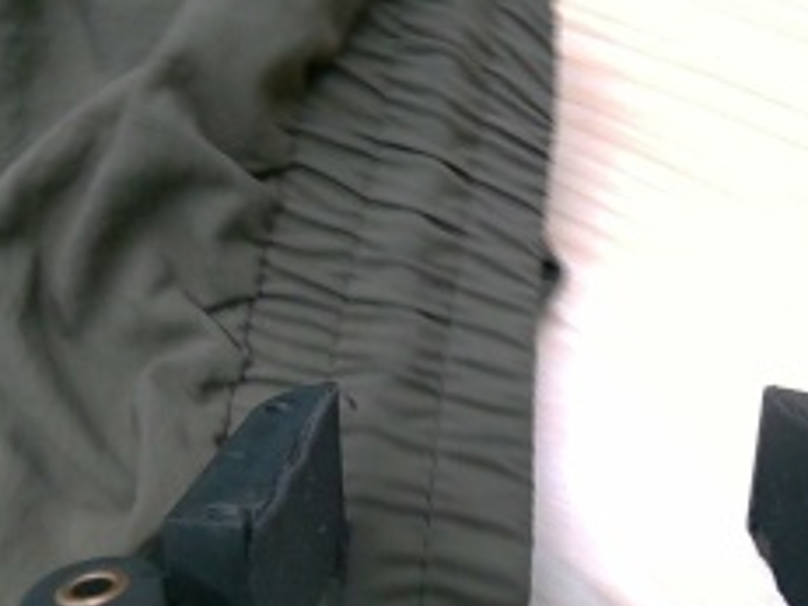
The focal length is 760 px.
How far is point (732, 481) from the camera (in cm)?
14.5
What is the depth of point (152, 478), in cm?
10.6
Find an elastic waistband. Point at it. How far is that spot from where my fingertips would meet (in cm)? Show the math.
Where the fingertips would meet: at (541, 432), depth: about 11.2 cm
Elastic waistband: at (421, 320), depth: about 11.4 cm
Forward = object depth - fingertip depth = 11.4 - 11.2 = 0.2 cm
Right of the fingertips: about -1.8 cm
Down from the fingertips: about -1.7 cm
Distance = sqrt(forward^2 + right^2 + down^2) = sqrt(0.2^2 + (-1.8)^2 + (-1.7)^2) = 2.5 cm
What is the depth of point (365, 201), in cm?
12.4
